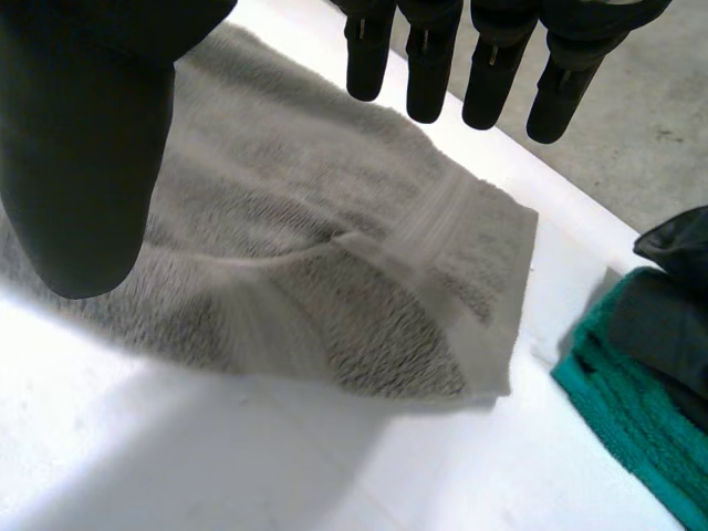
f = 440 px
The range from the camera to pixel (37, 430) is 140 mm.
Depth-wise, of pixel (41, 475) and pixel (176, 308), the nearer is pixel (41, 475).
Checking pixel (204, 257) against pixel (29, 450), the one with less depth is pixel (29, 450).
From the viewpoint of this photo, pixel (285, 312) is 201 mm away.
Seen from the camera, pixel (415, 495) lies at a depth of 182 mm.
